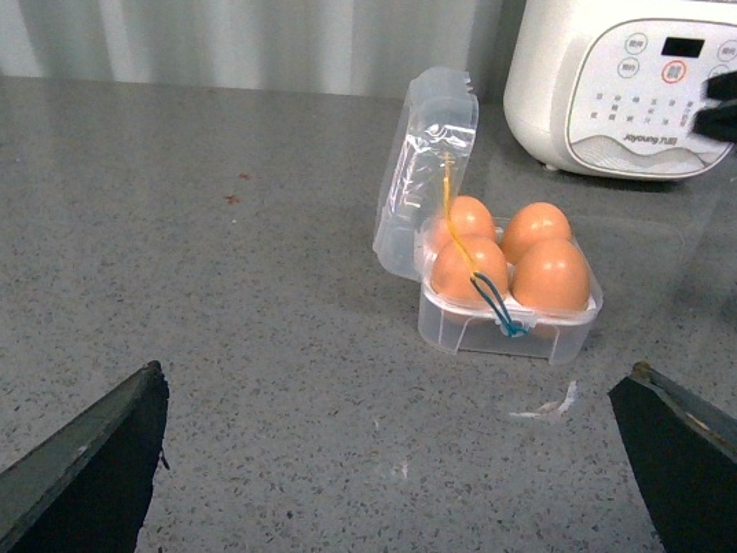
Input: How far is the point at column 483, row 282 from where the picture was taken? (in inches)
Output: The depth is 11.5 in.
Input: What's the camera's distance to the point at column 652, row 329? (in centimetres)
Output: Roughly 35.5 cm.
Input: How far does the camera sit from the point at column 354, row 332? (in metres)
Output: That's 0.327 m.
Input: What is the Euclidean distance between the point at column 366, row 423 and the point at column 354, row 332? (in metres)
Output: Estimated: 0.070 m.
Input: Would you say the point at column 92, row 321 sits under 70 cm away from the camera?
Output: Yes
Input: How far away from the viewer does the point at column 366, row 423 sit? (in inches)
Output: Looks like 10.6 in.
